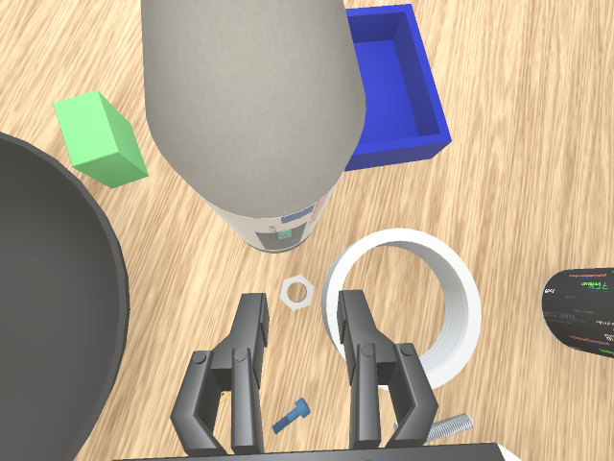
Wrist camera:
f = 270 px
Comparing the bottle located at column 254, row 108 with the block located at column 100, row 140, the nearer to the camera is the bottle.
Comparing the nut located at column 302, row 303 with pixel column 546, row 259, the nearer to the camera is the nut located at column 302, row 303.
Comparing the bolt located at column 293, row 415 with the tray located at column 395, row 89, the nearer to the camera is the bolt.
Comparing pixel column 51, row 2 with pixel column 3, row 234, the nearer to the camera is pixel column 3, row 234.
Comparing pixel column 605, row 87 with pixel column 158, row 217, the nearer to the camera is pixel column 158, row 217.
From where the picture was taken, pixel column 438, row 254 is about 16.5 centimetres away.
